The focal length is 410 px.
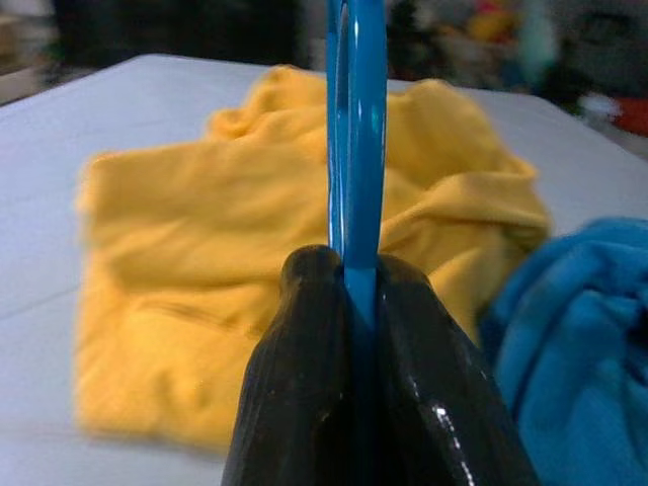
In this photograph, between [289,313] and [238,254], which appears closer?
[289,313]

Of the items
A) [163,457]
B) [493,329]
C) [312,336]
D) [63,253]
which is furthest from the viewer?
[63,253]

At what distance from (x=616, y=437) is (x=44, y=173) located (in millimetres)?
382

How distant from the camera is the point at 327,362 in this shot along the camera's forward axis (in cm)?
6.1

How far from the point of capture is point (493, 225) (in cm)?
18.8

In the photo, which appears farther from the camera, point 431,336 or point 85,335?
point 85,335

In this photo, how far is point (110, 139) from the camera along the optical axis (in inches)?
15.40

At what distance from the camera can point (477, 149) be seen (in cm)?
20.8

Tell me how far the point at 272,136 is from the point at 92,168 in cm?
9.0

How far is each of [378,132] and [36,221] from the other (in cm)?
26.6

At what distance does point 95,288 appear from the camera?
0.620 feet

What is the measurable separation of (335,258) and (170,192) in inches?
5.08

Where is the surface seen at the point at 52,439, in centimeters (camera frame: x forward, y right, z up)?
(14.4, -9.6, -7.0)

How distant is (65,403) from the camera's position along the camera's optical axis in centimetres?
15.6

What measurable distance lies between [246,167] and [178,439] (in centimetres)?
12.2

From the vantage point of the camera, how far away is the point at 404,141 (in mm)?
204

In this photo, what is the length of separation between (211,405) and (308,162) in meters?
0.121

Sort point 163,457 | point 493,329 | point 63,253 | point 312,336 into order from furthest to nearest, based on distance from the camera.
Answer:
1. point 63,253
2. point 493,329
3. point 163,457
4. point 312,336

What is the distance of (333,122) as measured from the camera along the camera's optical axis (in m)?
0.161

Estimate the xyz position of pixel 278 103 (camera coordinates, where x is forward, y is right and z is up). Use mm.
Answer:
(251, -28, 84)

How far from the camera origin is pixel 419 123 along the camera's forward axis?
20.3 cm

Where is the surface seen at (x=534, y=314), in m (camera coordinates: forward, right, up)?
(0.160, 0.082, -0.028)
